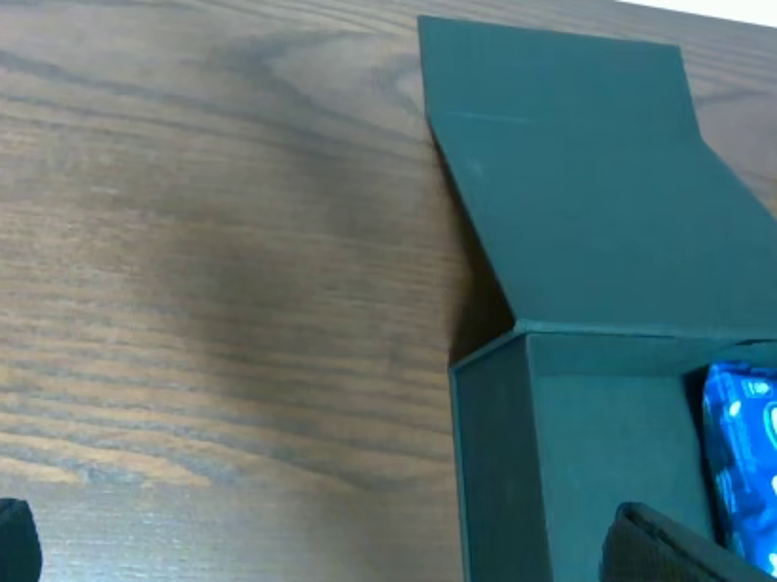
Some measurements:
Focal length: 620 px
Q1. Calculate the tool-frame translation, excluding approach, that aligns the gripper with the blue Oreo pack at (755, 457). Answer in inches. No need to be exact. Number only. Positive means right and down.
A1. (+9, +5)

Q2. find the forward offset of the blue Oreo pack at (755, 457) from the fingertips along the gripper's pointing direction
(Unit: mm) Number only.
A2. 180

